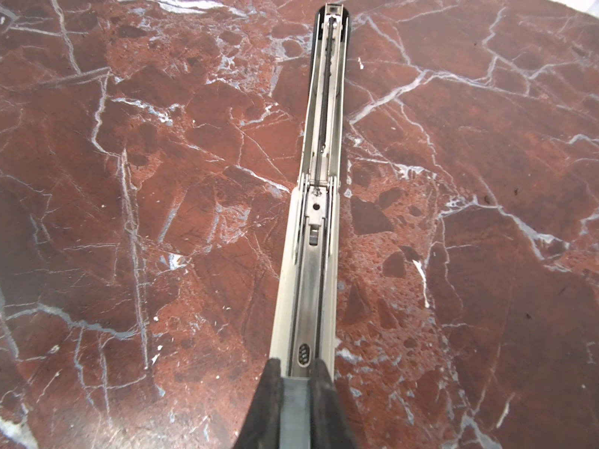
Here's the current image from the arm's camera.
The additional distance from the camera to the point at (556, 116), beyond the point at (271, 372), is 0.115 m.
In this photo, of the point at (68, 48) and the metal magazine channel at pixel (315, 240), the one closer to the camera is the metal magazine channel at pixel (315, 240).
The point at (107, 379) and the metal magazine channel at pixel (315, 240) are 0.137 m apart.
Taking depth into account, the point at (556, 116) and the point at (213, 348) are 0.288 m apart.
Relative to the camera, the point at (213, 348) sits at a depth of 0.143 m.
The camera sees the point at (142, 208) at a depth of 0.169 m.
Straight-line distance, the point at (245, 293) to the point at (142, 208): 0.090 m.
